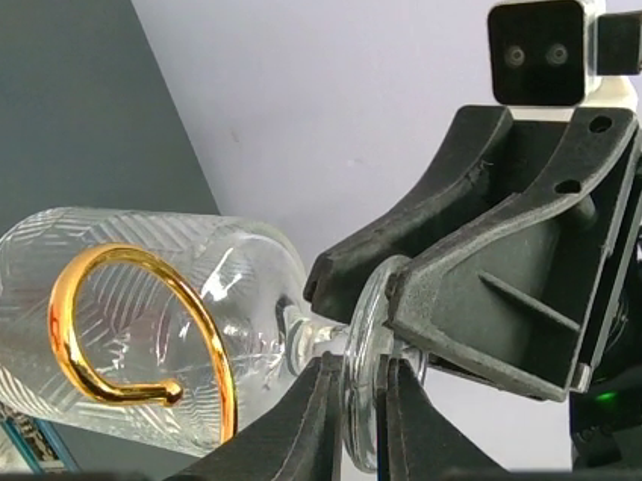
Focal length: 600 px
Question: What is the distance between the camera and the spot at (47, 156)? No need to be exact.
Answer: approximately 47 cm

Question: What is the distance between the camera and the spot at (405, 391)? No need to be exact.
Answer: approximately 11 cm

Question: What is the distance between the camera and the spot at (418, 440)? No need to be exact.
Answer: approximately 9 cm

